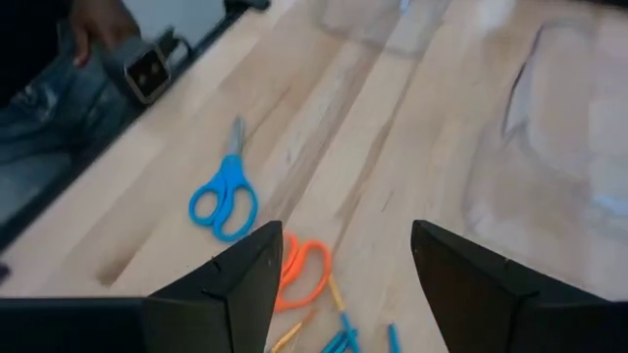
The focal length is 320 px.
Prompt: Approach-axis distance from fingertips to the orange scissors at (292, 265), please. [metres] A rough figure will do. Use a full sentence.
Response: The along-axis distance from the fingertips to the orange scissors at (292, 265) works out to 0.10 m.

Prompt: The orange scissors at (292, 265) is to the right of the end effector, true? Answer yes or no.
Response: No

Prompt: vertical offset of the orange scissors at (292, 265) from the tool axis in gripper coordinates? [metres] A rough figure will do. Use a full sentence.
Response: The gripper's vertical error to the orange scissors at (292, 265), expressed in its own frame, is 0.09 m down.

